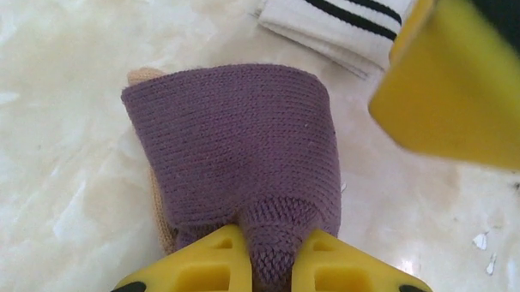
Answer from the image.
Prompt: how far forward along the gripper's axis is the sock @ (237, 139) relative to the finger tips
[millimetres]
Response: 19 millimetres

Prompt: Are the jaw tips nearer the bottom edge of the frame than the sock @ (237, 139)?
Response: Yes

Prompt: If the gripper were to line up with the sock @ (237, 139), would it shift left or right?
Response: Left

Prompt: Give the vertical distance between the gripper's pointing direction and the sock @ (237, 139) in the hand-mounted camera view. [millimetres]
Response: 24 millimetres up

